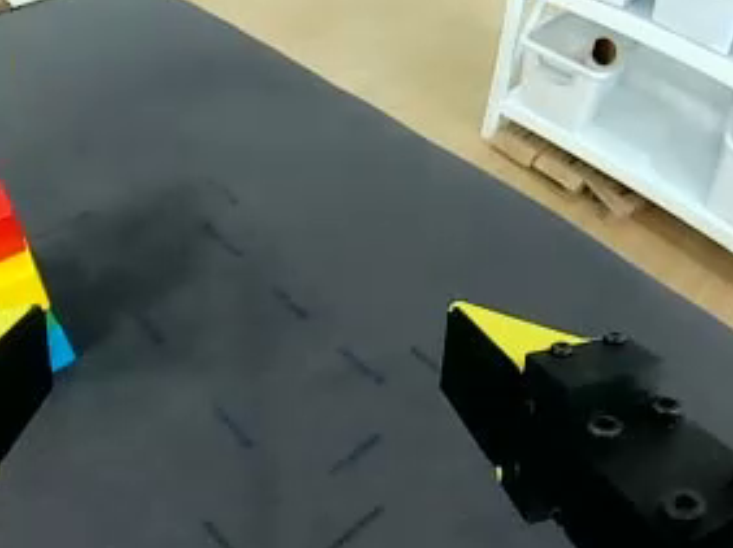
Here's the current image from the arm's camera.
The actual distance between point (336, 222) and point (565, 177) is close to 1.333 metres.
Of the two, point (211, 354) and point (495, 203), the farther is point (495, 203).
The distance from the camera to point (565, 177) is 1.574 metres.
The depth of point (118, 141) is 0.455 metres.
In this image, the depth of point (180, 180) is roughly 0.430 metres.
